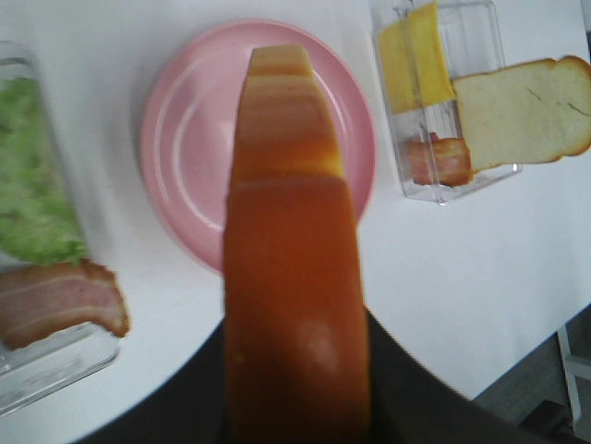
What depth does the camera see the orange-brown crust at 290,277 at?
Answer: Around 6.3 cm
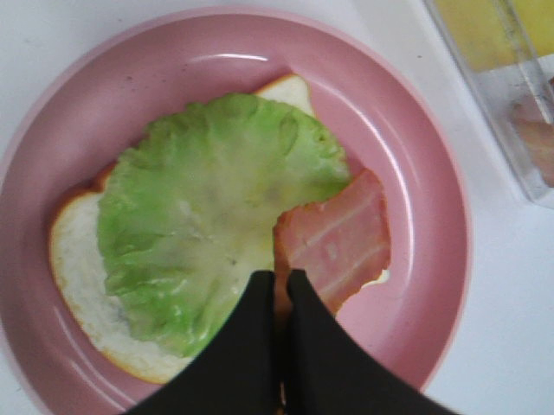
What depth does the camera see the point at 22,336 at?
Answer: Around 16.6 cm
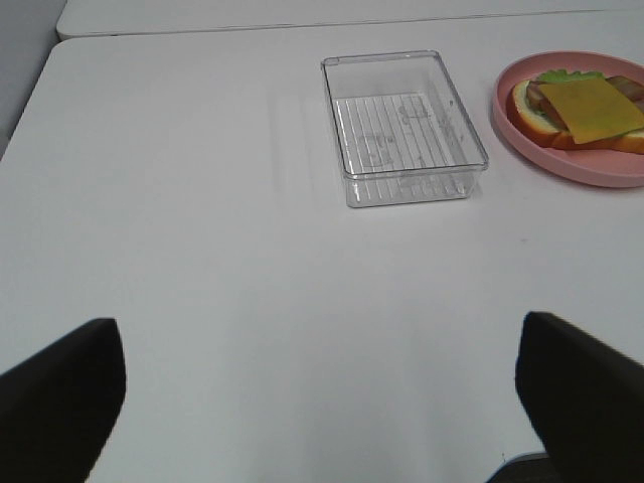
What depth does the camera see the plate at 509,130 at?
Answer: Around 52.4 cm
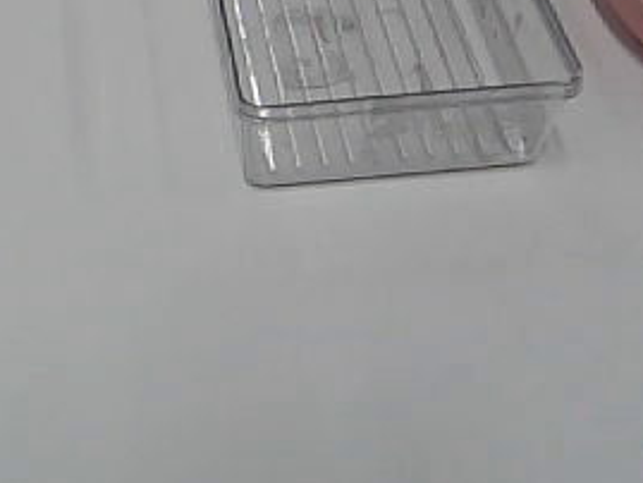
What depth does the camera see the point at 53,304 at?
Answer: Around 43.2 cm
